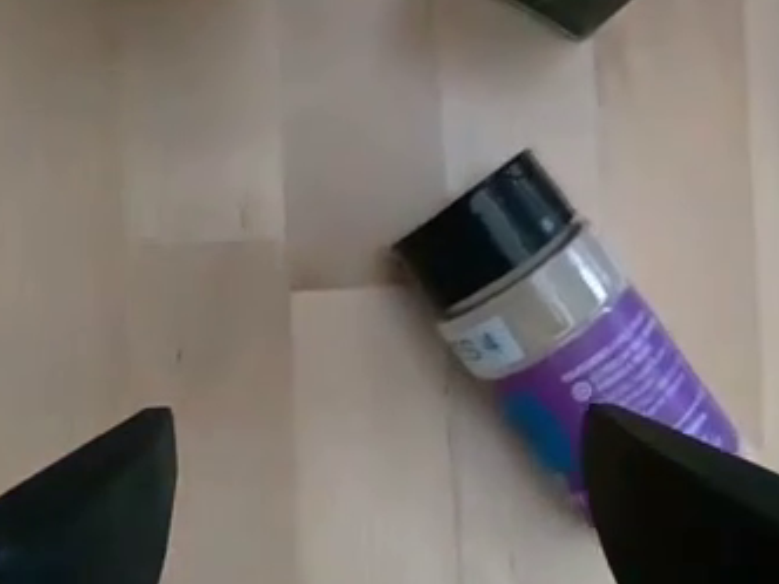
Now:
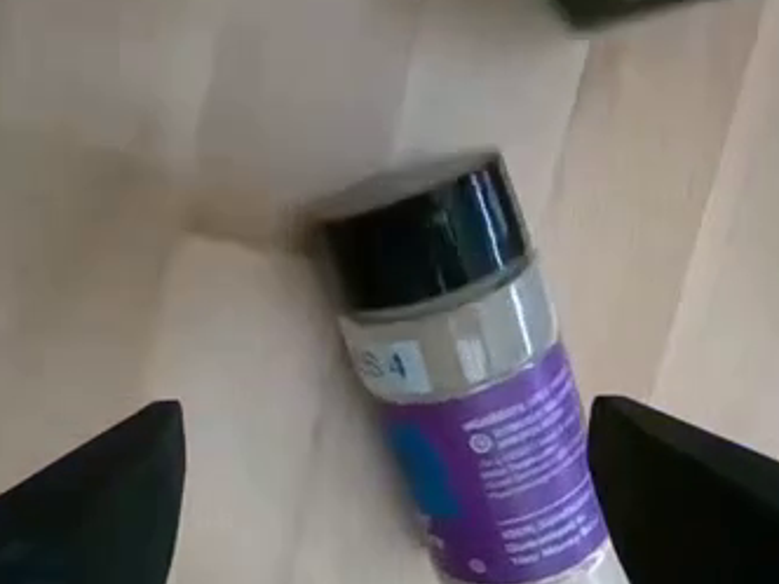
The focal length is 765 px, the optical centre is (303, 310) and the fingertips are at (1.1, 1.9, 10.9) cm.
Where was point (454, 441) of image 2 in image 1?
[558, 395]
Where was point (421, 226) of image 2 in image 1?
[472, 222]
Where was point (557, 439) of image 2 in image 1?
[654, 371]
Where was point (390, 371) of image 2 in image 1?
[486, 350]
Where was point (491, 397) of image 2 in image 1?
[579, 347]
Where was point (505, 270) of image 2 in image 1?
[558, 238]
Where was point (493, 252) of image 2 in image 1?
[543, 226]
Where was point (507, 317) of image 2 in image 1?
[572, 275]
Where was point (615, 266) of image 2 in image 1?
[680, 218]
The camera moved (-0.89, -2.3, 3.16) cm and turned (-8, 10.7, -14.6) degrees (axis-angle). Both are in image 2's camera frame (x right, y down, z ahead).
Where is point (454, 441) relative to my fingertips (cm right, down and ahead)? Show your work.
In image 1: (558, 395)
Lens distortion: small
Without the rotation = (558, 395) rotated by (8, -10.7, 14.6) degrees = (392, 328)
Shift in y = 328 - 441 = -113 px
Pixels from centre = 328 - 310 = 18 px
Depth = (focal length * move down - pixels from centre * move ahead) / shift = (765 * (-2.3) - 18 * 3.16) / (-113) = (-1759.5 - 56.88) / (-113) = -1816.38 / (-113) = 16.1 cm
Right of the camera = (x - centre x) * depth / focal length = (454 - 303) * 16.1 / 765 = 3.2 cm
Down from the camera = (y - centre y) * depth / focal length = (441 - 310) * 16.1 / 765 = 2.8 cm
Offset = (right, down, depth) - fingertips = (3.2, 2.8, 16.1) - (1.1, 1.9, 10.9) = (2.1, 0.9, 5.2) cm
Would the fingertips close on that exact spot? no
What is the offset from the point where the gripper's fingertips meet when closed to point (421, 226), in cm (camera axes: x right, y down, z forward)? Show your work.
In image 1: (472, 222)
Lens distortion: small
Without the rotation = (472, 222) rotated by (8, -10.7, 14.6) degrees = (360, 144)
Shift in y = 144 - 226 = -82 px
Pixels from centre = 144 - 310 = -166 px
Depth = (focal length * move down - pixels from centre * move ahead) / shift = (765 * (-2.3) - (-166) * 3.16) / (-82) = (-1759.5 - (-524.56)) / (-82) = -1234.94 / (-82) = 15.1 cm
Right of the camera = (x - centre x) * depth / focal length = (421 - 303) * 15.1 / 765 = 2.3 cm
Down from the camera = (y - centre y) * depth / focal length = (226 - 310) * 15.1 / 765 = -1.7 cm
Offset = (right, down, depth) - fingertips = (2.3, -1.7, 15.1) - (1.1, 1.9, 10.9) = (1.2, -3.6, 4.2) cm
Would the fingertips close on that exact spot? no
